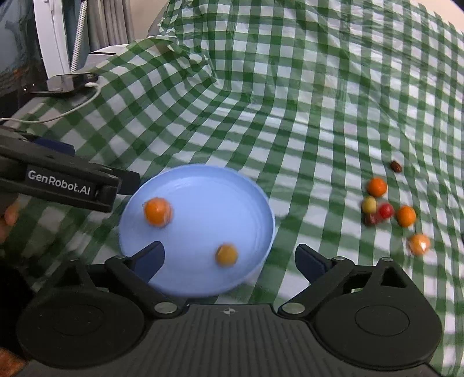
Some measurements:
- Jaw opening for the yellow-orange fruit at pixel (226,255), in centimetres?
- Close to 2.7 cm.
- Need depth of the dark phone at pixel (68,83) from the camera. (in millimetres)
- The camera is 263 mm from the dark phone at pixel (68,83).
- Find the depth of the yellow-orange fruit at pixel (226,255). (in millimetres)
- 238 mm from the camera.
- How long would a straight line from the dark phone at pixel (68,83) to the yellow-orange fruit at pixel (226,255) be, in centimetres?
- Roughly 38.7 cm in a straight line.
